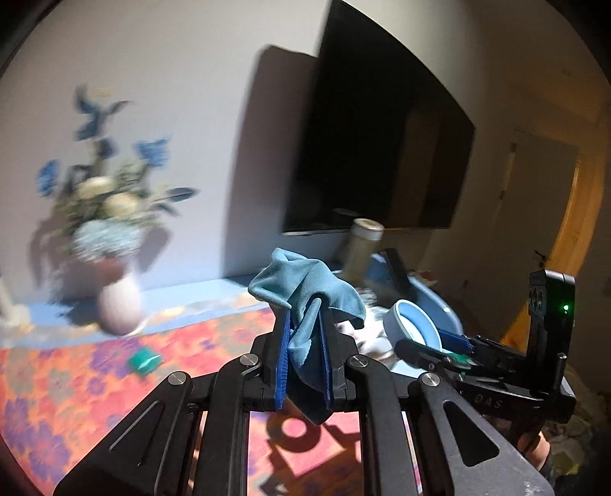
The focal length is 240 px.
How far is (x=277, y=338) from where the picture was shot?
90 millimetres

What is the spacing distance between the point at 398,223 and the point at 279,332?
0.70 meters

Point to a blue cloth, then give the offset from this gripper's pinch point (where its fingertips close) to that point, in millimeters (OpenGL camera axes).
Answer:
(305, 298), offset (2, 11, 5)

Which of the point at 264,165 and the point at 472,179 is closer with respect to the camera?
the point at 264,165

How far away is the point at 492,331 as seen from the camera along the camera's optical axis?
1.77 m

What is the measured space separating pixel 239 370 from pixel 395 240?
0.98m

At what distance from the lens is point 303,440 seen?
25.2 cm

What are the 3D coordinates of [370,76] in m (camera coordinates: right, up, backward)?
(0.152, 0.399, -0.399)

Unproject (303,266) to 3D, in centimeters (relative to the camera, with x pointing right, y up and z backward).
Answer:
(0.0, -0.7, -14.2)

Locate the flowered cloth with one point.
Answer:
(76, 381)

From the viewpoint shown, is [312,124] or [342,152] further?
[342,152]

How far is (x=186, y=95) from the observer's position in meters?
0.32

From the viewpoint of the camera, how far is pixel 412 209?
2.375 feet

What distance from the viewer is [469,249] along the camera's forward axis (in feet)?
6.25

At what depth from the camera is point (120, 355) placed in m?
0.28

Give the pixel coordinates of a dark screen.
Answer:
(382,133)

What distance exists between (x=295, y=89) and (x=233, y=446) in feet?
1.88

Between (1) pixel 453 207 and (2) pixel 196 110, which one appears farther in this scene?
(1) pixel 453 207

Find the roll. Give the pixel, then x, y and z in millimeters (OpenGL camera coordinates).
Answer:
(414,324), at (113, -71, -213)

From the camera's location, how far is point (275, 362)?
0.252 feet

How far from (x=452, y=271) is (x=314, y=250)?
184.8 centimetres
